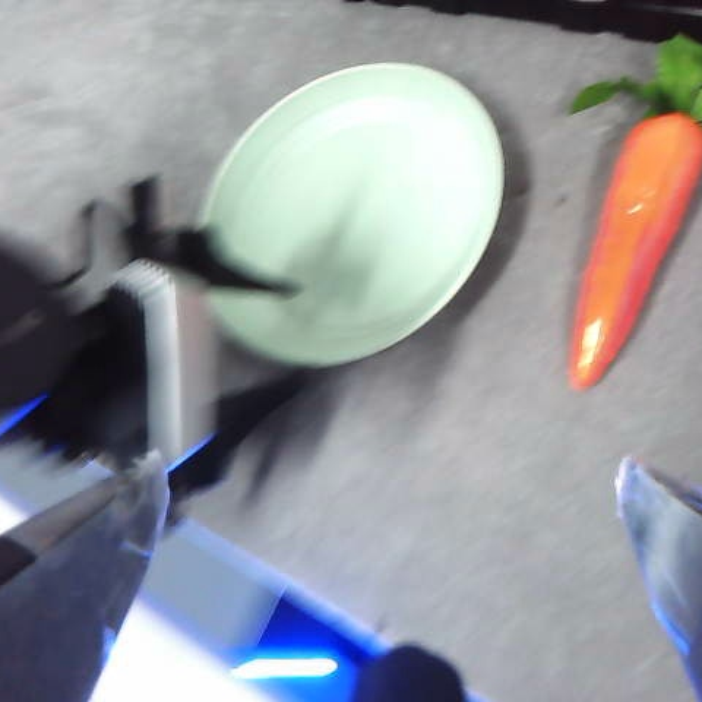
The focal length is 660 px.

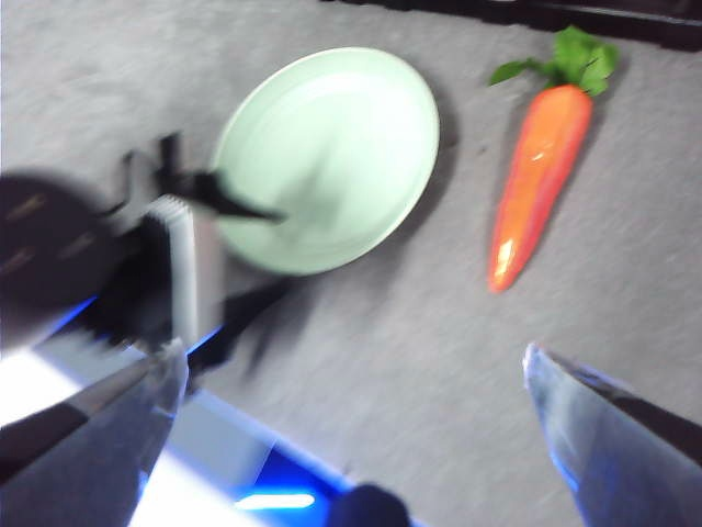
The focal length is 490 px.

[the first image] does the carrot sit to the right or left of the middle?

right

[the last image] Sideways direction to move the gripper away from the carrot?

left

